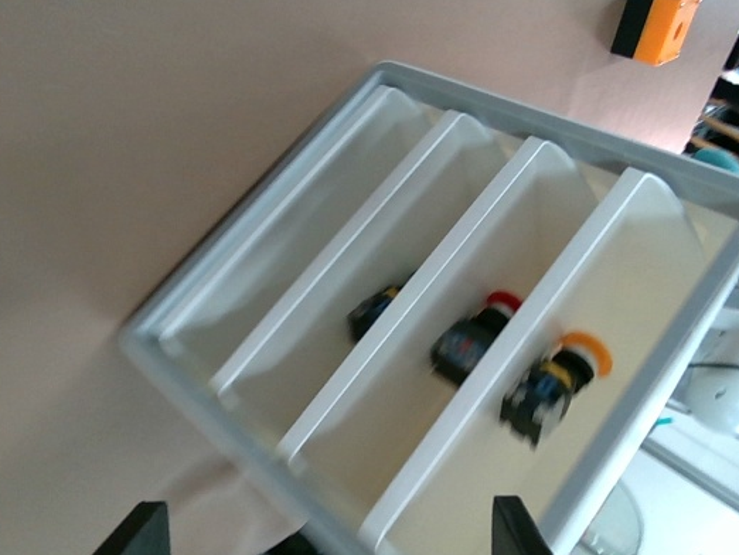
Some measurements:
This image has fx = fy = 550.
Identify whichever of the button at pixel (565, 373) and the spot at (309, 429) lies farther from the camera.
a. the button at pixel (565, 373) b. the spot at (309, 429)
a
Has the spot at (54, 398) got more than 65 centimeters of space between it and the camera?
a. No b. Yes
a
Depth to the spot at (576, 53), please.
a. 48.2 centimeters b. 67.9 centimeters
b
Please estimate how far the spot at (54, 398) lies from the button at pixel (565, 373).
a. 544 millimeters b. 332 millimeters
b
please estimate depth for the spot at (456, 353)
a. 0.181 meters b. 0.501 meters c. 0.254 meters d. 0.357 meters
d
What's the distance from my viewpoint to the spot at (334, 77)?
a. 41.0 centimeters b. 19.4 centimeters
a
